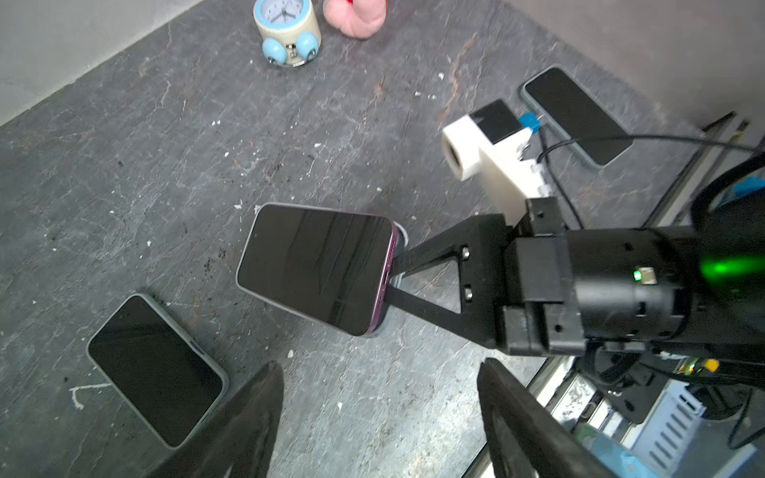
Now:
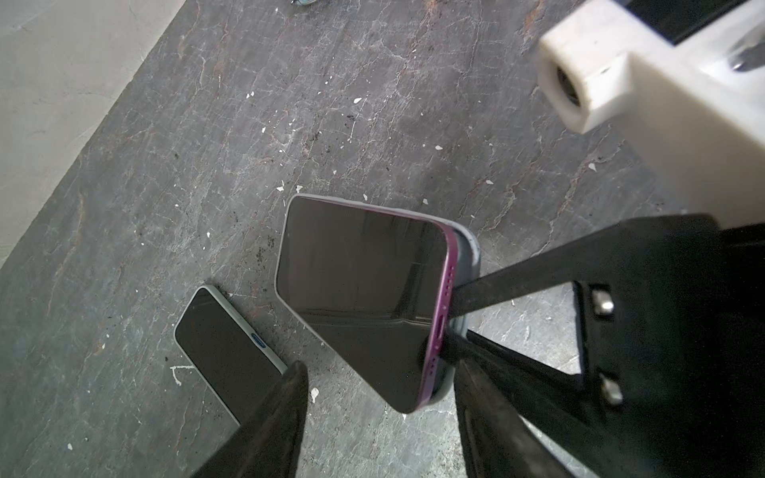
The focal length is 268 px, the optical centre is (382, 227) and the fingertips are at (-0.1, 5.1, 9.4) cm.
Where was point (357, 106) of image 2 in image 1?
[317, 149]
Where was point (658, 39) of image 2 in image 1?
[487, 141]
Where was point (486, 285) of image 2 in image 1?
[412, 253]
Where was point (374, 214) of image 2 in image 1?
[345, 217]
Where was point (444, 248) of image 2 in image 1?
[390, 231]
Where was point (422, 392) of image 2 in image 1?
[371, 322]
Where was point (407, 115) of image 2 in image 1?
[357, 163]
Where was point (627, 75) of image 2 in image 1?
[478, 154]
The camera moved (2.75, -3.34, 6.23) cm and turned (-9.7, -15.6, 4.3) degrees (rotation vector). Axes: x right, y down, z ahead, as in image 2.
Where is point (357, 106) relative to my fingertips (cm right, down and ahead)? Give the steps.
In image 1: (317, 149)
Lens distortion: small
Without the rotation = (317, 149) rotated by (9.7, 15.6, -4.3) degrees = (382, 103)
Disparity in x = 382 - 357 = 25 px
Pixels from centre = 382 - 382 = 0 px
Depth = (focal length * move right - pixels from centre * move ahead) / disparity = (268 * 2.75 - 0 * 6.23) / 25 = (737 - 0) / 25 = 737 / 25 = 29.5 cm
Right of the camera: about -2.7 cm
Down from the camera: about -12.4 cm
Offset = (right, down, depth) - fingertips = (-2.7, -12.4, 29.5) - (-0.1, 5.1, 9.4) = (-2.6, -17.5, 20.1) cm
Between the fingers? no
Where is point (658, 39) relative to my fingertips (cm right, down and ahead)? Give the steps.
In image 1: (487, 141)
Lens distortion: small
Without the rotation = (487, 141) rotated by (9.7, 15.6, -4.3) degrees = (587, 54)
Disparity in x = 587 - 658 = -71 px
Pixels from centre = 587 - 382 = 205 px
Depth = (focal length * move right - pixels from centre * move ahead) / disparity = (268 * 2.75 - 205 * 6.23) / (-71) = (737 - 1277.15) / (-71) = -540.15 / (-71) = 7.6 cm
Right of the camera: about 7.8 cm
Down from the camera: about -5.0 cm
Offset = (right, down, depth) - fingertips = (7.8, -5.0, 7.6) - (-0.1, 5.1, 9.4) = (7.9, -10.1, -1.8) cm
Between the fingers? no
